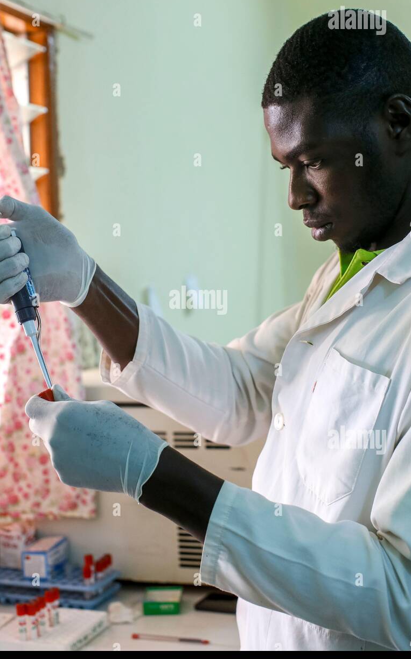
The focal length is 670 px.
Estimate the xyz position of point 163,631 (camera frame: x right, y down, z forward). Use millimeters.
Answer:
(-85, 611, 1347)

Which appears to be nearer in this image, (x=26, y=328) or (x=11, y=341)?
(x=26, y=328)

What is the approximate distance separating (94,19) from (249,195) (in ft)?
4.84

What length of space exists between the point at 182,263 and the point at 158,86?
67 centimetres

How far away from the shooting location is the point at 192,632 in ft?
4.42

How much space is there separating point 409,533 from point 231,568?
195 millimetres

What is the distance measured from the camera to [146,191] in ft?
7.97

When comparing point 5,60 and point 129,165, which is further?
point 129,165

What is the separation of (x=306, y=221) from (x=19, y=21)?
55.0 inches

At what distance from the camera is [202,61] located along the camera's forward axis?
110 inches

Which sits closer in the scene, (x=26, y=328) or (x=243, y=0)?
(x=26, y=328)

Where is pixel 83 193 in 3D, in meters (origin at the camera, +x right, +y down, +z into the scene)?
(-0.40, -0.45, 2.19)

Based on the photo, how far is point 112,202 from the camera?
2.28 meters

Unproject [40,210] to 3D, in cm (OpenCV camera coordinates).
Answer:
(-27, -20, 108)

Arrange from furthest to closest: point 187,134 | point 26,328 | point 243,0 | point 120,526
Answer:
point 243,0, point 187,134, point 120,526, point 26,328

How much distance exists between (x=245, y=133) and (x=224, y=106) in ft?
1.08

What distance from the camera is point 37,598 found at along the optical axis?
1.34 metres

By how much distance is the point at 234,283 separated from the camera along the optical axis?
3237 mm

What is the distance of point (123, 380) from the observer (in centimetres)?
116

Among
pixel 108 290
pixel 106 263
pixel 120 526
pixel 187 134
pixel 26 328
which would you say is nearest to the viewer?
pixel 26 328

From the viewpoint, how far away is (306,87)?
0.90m

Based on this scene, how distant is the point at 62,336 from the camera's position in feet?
6.03

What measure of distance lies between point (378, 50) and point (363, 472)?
56cm
